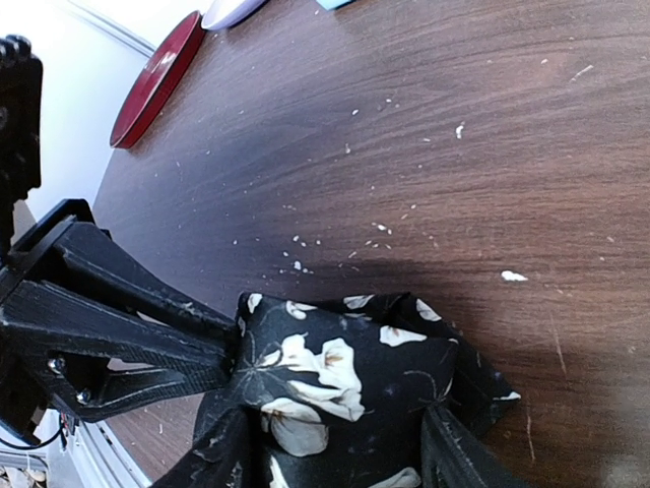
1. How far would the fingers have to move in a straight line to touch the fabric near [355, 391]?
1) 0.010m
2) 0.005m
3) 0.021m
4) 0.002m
3
